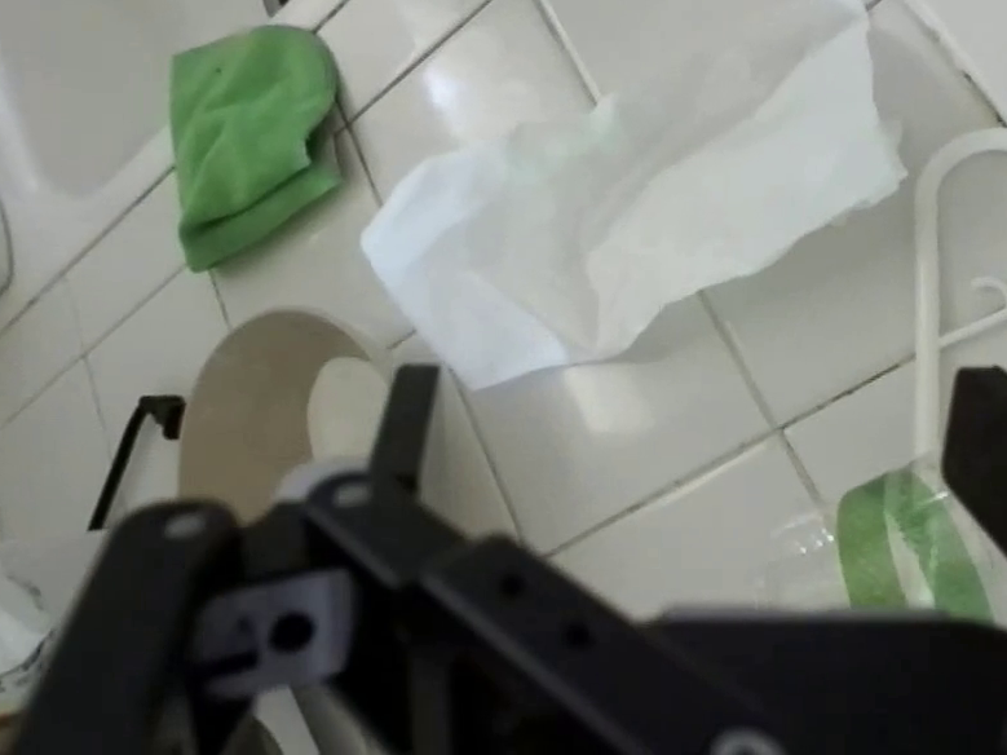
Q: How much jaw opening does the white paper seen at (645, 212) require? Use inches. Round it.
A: 3 in
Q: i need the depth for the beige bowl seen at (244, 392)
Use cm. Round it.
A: 41 cm
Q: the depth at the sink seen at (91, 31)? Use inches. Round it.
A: 30 in
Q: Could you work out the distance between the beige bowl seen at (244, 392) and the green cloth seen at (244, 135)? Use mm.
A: 131 mm
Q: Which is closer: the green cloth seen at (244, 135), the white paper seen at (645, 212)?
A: the white paper
